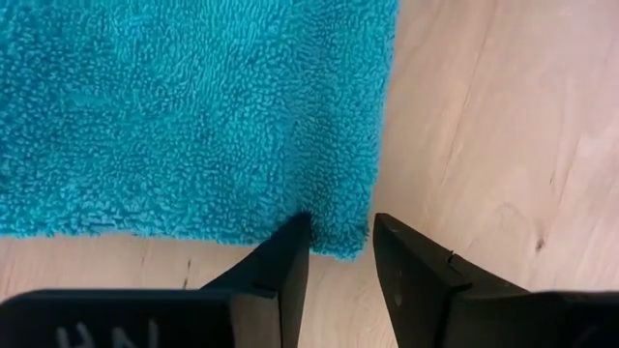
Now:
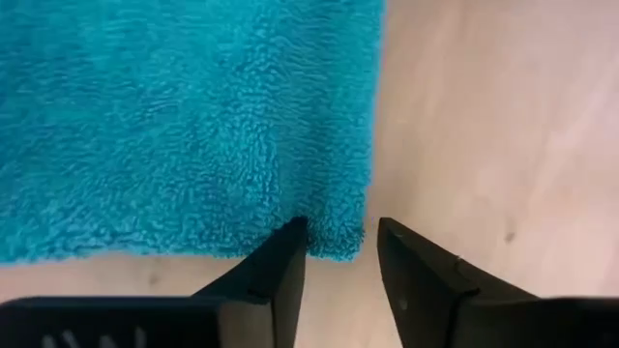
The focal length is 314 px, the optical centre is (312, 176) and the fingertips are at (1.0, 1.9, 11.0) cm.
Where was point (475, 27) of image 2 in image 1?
[500, 32]
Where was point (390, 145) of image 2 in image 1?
[411, 148]
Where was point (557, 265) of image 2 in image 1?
[592, 274]
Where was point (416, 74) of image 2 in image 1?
[440, 80]
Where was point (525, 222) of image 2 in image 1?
[555, 230]
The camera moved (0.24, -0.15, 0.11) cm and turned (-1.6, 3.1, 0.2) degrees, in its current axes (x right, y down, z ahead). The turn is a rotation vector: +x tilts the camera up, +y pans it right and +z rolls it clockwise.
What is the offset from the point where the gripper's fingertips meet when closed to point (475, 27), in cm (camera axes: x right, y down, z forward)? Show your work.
Same point in image 1: (500, 32)
Lens distortion: small
Corrected for the turn = (500, 32) rotated by (1.6, -3.1, -0.2) degrees = (479, 25)
Parallax in x = 479 - 475 = 4 px, too small to triangulate
Depth ≈ 11.2 cm
Right of the camera = (x - centre x) · depth / focal length = (475 - 312) · 11.2 / 314 = 5.8 cm
Down from the camera = (y - centre y) · depth / focal length = (27 - 176) · 11.2 / 314 = -5.3 cm
From the fingertips = (right, down, depth) - fingertips = (5.8, -5.3, 11.2) - (1.0, 1.9, 11.0) = (4.8, -7.2, 0.2) cm
Between the fingers? no
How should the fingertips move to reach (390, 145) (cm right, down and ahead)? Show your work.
Same point in image 1: (411, 148)
Lens distortion: small
Corrected for the turn = (411, 148) rotated by (1.6, -3.1, -0.2) degrees = (393, 139)
Parallax in y = 139 - 145 = -6 px, too small to triangulate
Depth ≈ 11.3 cm
Right of the camera = (x - centre x) · depth / focal length = (390 - 312) · 11.3 / 314 = 2.8 cm
Down from the camera = (y - centre y) · depth / focal length = (145 - 176) · 11.3 / 314 = -1.1 cm
From the fingertips = (right, down, depth) - fingertips = (2.8, -1.1, 11.3) - (1.0, 1.9, 11.0) = (1.8, -3.0, 0.3) cm
Between the fingers? no
